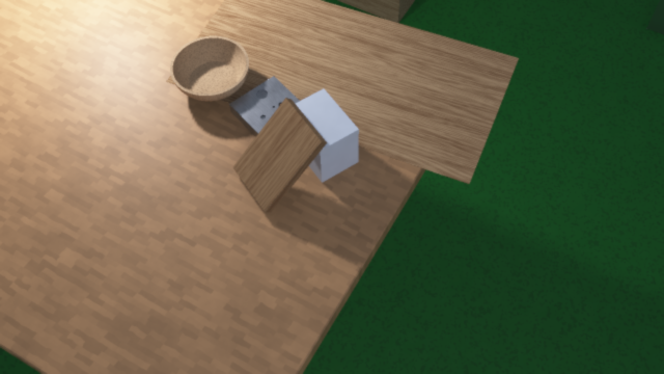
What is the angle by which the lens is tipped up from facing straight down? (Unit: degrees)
32°
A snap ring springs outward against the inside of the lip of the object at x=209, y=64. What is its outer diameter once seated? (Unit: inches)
4.7 in
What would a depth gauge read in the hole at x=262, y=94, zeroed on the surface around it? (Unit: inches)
0.2 in
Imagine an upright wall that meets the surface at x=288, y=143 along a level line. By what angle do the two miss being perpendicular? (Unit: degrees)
43°
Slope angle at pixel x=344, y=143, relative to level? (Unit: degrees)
89°
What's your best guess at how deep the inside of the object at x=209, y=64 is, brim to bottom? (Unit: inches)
1.4 in
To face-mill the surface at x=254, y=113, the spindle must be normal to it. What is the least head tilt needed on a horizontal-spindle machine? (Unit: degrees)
90°
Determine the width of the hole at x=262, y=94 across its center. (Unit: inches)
0.8 in
